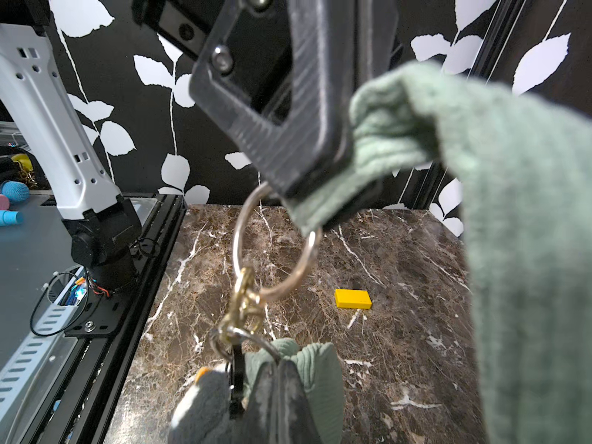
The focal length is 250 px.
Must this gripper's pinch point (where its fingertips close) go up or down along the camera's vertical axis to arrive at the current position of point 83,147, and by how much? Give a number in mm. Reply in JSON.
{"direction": "up", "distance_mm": 144}

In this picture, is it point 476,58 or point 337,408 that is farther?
point 476,58

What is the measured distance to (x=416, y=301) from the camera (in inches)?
18.93

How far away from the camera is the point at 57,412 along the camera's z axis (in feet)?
0.852

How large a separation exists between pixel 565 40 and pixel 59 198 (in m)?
0.847

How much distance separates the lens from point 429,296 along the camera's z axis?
1.631 ft

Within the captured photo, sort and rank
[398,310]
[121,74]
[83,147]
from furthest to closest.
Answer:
[121,74] → [398,310] → [83,147]

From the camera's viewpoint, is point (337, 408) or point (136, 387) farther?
point (136, 387)

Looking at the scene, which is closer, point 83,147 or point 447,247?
point 83,147

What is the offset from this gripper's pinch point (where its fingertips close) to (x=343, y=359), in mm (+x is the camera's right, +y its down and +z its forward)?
(77, 136, 275)

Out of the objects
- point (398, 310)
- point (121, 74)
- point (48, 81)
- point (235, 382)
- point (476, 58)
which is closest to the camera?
point (235, 382)

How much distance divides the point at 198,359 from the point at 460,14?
2.624 ft

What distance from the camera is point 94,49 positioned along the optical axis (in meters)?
0.489

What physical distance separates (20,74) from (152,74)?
327mm

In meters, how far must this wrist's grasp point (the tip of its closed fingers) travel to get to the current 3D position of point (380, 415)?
0.305

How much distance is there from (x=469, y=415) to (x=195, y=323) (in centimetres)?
39.3

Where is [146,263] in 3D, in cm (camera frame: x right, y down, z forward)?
(-28.5, 7.4, 44.7)

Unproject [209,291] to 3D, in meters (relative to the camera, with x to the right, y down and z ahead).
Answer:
(-0.155, 0.115, 0.427)

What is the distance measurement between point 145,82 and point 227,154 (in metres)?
0.227

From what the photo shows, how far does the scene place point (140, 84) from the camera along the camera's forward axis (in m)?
0.532

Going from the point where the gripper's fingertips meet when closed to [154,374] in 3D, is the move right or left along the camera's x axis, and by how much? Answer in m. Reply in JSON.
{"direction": "left", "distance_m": 0.181}

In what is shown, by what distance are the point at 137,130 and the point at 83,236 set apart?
0.358m

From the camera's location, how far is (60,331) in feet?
1.064

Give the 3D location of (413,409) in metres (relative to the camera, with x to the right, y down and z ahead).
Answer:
(0.150, 0.226, 0.330)

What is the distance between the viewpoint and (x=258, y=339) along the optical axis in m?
0.079

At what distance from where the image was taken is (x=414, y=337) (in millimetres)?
416

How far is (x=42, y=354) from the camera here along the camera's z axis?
0.987 ft
